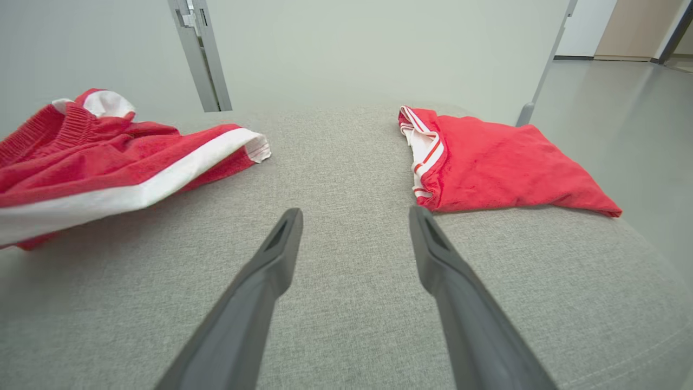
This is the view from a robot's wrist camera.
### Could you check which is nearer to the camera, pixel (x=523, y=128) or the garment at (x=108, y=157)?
the garment at (x=108, y=157)

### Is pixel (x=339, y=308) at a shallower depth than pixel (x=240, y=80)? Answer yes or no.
yes

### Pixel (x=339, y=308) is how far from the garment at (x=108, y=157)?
0.227 meters

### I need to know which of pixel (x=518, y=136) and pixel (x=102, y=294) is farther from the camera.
pixel (x=518, y=136)

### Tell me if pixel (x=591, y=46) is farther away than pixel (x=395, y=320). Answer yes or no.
yes

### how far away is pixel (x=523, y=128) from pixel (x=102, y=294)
0.469 meters

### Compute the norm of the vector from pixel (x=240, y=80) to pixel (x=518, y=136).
0.671 meters

